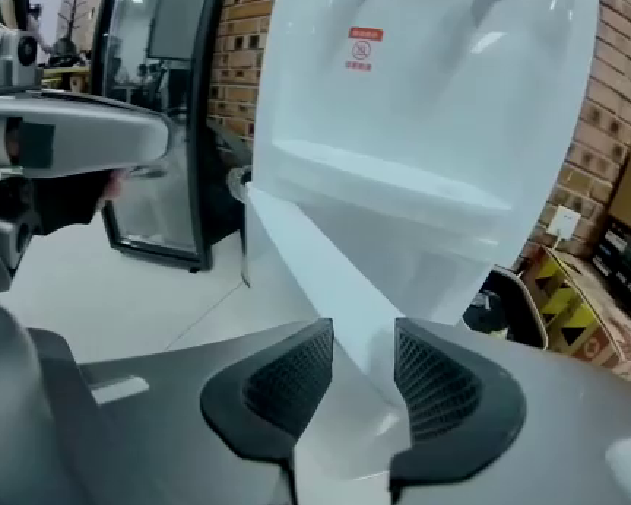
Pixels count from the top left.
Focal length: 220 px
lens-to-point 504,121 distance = 5 inches
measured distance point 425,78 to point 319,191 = 6 inches
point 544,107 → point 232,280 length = 29 inches
